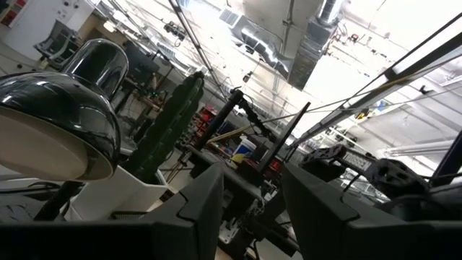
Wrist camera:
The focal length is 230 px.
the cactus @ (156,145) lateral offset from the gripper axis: Left by 15.7 centimetres.
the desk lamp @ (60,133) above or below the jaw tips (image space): Above.
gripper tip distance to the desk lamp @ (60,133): 16.3 centimetres.
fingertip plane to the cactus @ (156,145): 31.1 centimetres.
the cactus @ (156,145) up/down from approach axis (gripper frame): Down by 12.0 centimetres.
